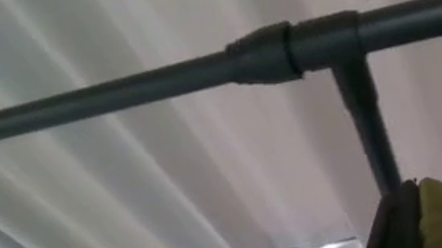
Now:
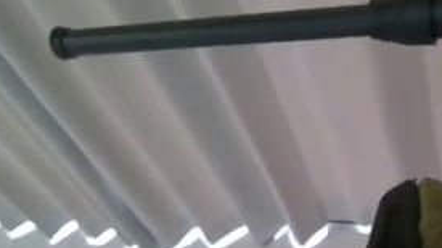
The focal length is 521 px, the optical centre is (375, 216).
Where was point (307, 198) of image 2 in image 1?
[252, 234]
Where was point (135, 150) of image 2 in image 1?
[62, 222]
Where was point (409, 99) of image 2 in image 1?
[328, 116]
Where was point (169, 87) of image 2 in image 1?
[82, 152]
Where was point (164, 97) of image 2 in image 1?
[80, 162]
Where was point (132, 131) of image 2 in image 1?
[54, 203]
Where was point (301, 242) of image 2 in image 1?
out of view
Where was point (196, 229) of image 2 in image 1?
out of view
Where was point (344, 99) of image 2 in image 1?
[265, 128]
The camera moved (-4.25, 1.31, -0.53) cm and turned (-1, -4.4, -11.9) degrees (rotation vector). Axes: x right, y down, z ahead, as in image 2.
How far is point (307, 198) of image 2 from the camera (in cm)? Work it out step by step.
Same point in image 1: (252, 234)
Lens distortion: small
Without the rotation = (252, 234) rotated by (1, 4.4, 11.9) degrees = (293, 204)
Shift in x = 293 − 307 = -14 px
Pixels from centre = 293 − 375 = -82 px
Depth = (focal length × move right − pixels from centre × move ahead) / shift = (521 × (-4.25) − (-82) × (-0.53)) / (-14) = (-2214.25 − 43.46) / (-14) = -2257.71 / (-14) = 161.3 cm
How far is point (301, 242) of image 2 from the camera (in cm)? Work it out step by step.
Same point in image 1: out of view, so can't triangulate
Estimated depth ≈ 164.9 cm
